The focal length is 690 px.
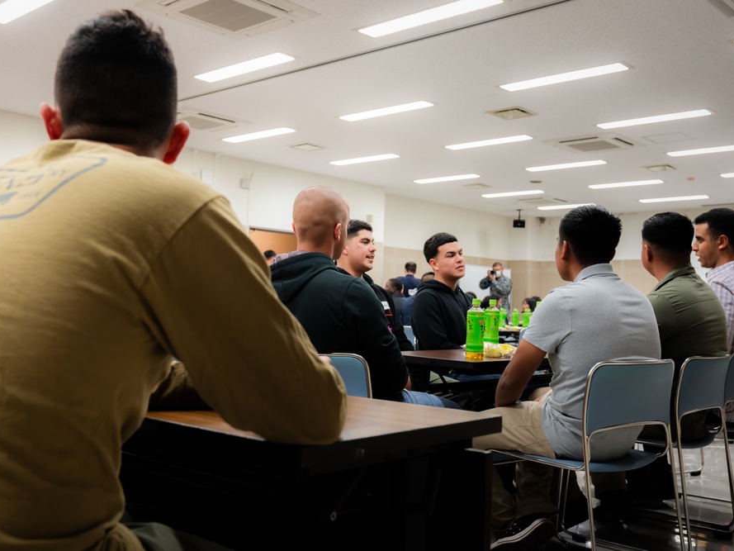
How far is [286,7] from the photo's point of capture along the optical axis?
15.8ft

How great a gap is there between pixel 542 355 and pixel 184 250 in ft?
6.26

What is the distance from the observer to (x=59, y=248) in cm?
79

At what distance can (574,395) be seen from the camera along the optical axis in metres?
2.45

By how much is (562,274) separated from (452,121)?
5201 millimetres

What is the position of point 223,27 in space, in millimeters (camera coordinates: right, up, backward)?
(-1090, 1879, -5202)

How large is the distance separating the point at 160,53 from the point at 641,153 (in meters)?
8.99

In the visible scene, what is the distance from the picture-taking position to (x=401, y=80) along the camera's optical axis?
6369 mm

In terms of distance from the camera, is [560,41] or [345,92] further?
[345,92]

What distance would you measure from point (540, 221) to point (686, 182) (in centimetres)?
528

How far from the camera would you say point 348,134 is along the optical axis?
8.44 meters

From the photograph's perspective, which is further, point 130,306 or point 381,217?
point 381,217

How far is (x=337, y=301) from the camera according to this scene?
7.92 ft

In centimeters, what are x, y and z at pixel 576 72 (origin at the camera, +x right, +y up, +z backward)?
(184, 179, -605)

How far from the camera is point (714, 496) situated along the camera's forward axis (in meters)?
3.76

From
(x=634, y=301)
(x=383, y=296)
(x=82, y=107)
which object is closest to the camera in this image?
(x=82, y=107)

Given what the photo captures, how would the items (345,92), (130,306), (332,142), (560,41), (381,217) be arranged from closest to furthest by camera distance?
(130,306), (560,41), (345,92), (332,142), (381,217)

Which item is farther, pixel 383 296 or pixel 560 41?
pixel 560 41

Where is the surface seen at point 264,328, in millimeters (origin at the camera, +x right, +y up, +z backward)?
(-125, -64, -834)

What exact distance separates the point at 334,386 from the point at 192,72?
5.99 meters

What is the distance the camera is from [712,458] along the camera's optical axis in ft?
15.8

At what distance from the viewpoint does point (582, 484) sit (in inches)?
154

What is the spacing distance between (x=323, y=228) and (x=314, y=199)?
0.12m
